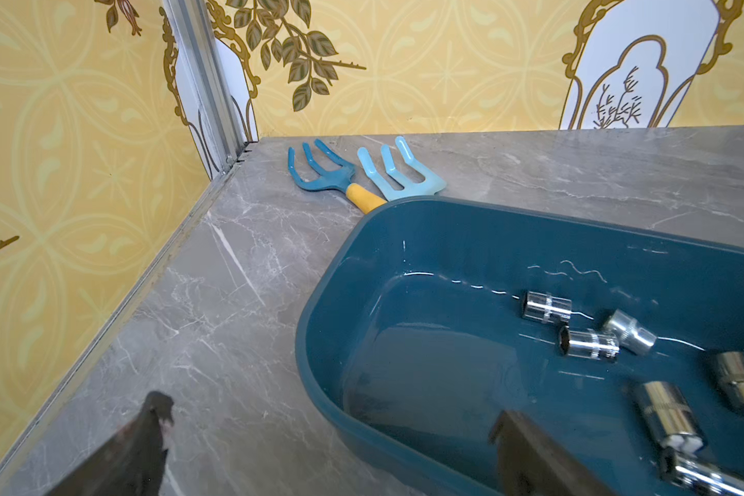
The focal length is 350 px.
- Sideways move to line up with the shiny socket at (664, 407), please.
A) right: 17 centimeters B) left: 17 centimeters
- A
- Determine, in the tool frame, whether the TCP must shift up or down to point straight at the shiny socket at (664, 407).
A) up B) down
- B
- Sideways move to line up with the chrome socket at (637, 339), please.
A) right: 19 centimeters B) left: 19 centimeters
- A
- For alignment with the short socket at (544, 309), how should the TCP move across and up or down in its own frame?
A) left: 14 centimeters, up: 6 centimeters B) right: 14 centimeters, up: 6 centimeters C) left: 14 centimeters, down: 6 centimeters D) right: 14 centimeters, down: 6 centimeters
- D
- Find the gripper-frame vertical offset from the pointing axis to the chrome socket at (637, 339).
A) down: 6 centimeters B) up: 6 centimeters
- A
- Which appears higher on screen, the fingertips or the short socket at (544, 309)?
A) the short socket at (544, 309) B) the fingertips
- A
